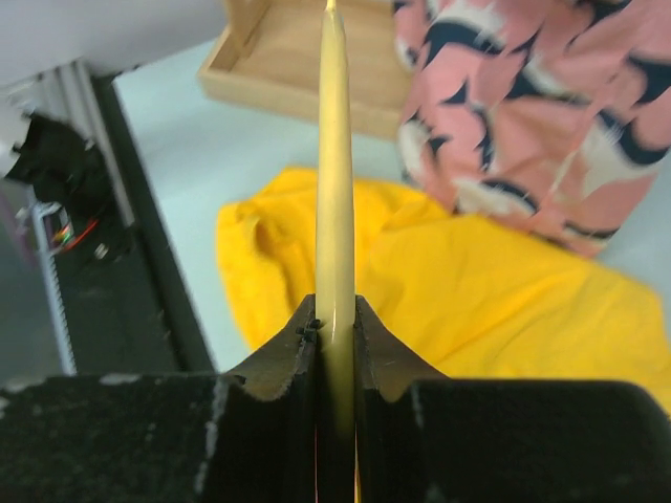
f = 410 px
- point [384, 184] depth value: 0.553m
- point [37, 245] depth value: 0.570m
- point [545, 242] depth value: 0.474m
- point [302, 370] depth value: 0.081m
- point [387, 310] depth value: 0.483m
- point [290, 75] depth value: 0.667m
